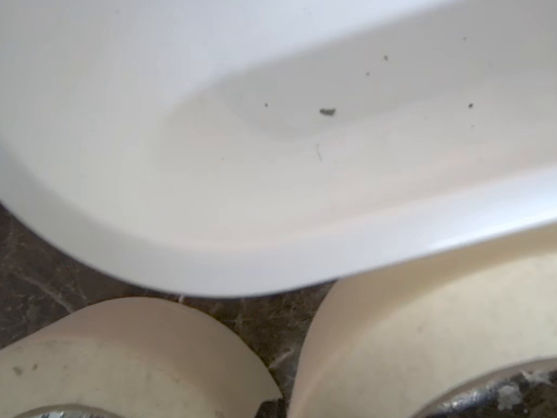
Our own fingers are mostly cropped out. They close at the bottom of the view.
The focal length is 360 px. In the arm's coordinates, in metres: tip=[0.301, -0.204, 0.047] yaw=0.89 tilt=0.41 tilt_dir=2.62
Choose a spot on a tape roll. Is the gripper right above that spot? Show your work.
Tape roll: at (143, 361)
Spot straight below the gripper: (326, 416)
Error right in the image ≈ -0.050 m
Error up in the image ≈ 0.012 m
Image right, in the arm's axes = (cos(yaw), sin(yaw)) = (cos(0.89), sin(0.89)) = (0.629, 0.777)
Image up, in the arm's axes = (-sin(yaw), cos(yaw)) = (-0.777, 0.629)
Move = error right × image right + error up × image up = -0.050 × (0.629, 0.777) + 0.012 × (-0.777, 0.629) = (-0.041, -0.031) m
Target = tip + move = (0.301, -0.204) + (-0.041, -0.031) = (0.260, -0.235) m
Length of the move = √((-0.041)² + (-0.031)²) = 0.051 m
Lined up (within 0.02 m)? 0.051 ≥ 0.02, so no
